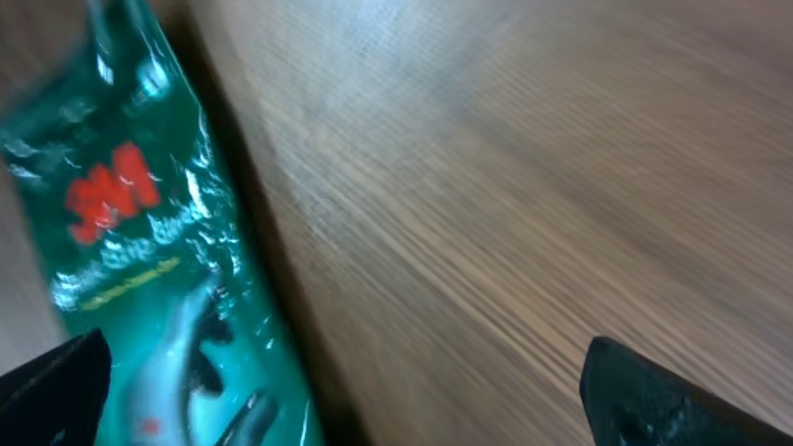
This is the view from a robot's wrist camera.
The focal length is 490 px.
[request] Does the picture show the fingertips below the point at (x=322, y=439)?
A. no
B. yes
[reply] A
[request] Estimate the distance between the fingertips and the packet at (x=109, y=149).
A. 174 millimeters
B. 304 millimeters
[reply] A
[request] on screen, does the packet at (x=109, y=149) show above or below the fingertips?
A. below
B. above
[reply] B
